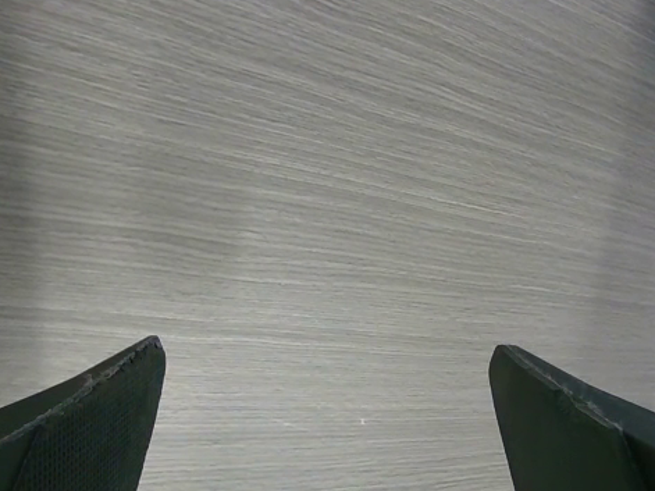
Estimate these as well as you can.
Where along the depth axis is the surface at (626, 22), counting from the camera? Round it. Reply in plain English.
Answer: In camera coordinates, the surface at (626, 22) has a depth of 17 in.
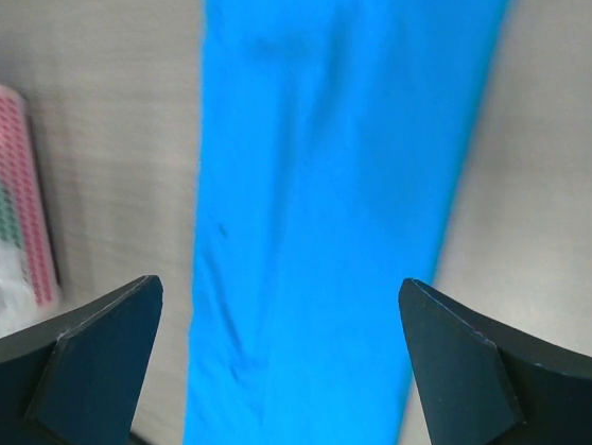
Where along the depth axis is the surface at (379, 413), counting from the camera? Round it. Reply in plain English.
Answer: In camera coordinates, the surface at (379, 413) has a depth of 12 in.
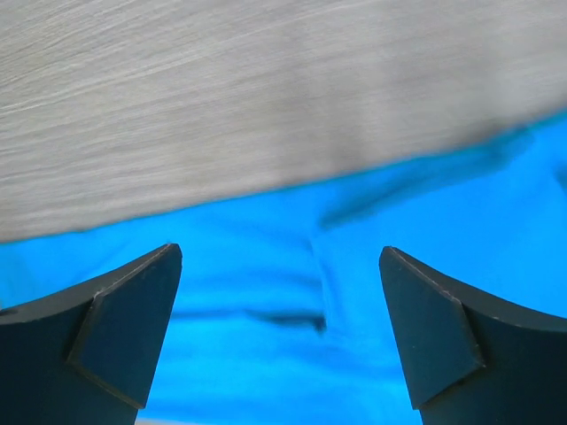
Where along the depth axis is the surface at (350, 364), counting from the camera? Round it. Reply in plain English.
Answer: In camera coordinates, the surface at (350, 364) has a depth of 11 in.
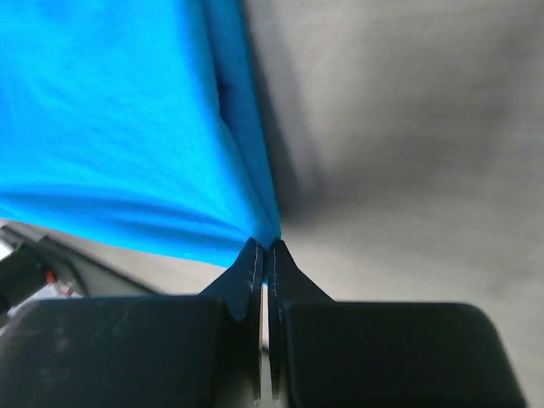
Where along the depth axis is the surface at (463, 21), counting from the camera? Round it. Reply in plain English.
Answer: In camera coordinates, the surface at (463, 21) has a depth of 3 in.
